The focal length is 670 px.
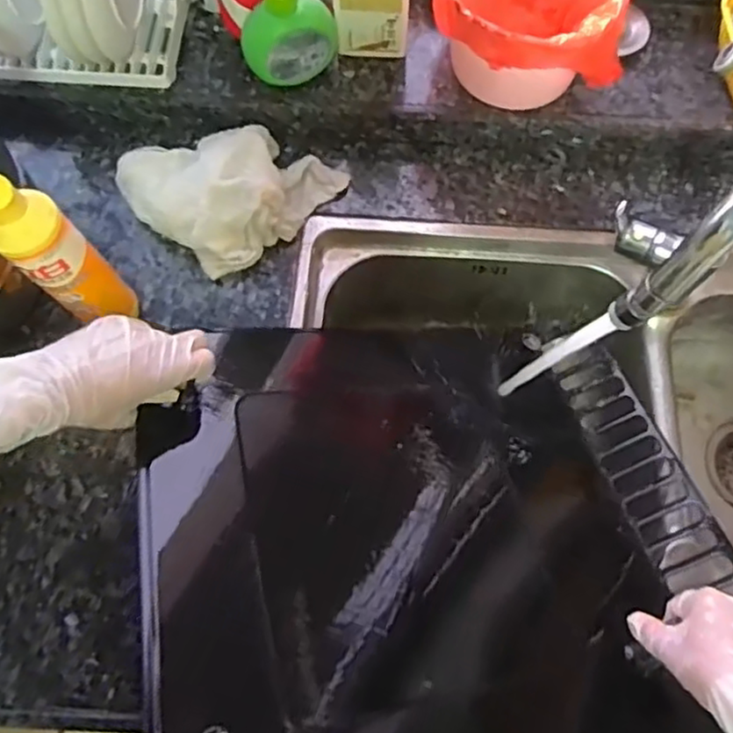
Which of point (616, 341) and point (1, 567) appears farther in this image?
point (616, 341)

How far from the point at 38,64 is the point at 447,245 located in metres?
0.483

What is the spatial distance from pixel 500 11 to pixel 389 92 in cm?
16.9

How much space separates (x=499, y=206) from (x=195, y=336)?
1.170ft

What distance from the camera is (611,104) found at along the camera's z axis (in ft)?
2.231

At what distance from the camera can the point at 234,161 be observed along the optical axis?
2.166 ft

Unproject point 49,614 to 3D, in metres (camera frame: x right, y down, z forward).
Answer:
(-0.262, 0.199, 0.618)

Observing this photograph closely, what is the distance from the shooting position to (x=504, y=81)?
26.73 inches

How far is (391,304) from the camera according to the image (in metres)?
0.800

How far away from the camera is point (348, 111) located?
2.317ft

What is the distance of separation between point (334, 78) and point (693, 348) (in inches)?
20.81

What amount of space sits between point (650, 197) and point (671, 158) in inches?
2.61

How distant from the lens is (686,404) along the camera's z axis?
31.74 inches

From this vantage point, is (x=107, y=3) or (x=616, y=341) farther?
(x=616, y=341)

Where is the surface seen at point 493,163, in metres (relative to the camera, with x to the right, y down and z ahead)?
(0.146, -0.233, 0.721)

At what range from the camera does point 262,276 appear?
2.272 ft

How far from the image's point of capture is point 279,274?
2.279 ft

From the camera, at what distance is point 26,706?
0.599 m

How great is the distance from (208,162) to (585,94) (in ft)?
1.345

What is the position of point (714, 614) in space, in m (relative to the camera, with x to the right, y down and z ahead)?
(0.242, 0.166, 0.477)
